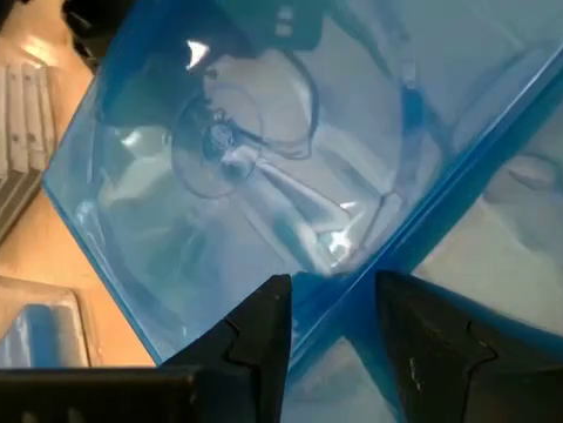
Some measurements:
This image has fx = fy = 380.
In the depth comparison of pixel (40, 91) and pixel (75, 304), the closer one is pixel (75, 304).
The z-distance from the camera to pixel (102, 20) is 20.2 cm.
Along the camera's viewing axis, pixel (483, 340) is 6.4 cm out.
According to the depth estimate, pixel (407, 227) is 11.4 cm from the camera.
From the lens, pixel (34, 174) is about 28.8 cm away.
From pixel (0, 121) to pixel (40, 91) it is 4.4 cm.
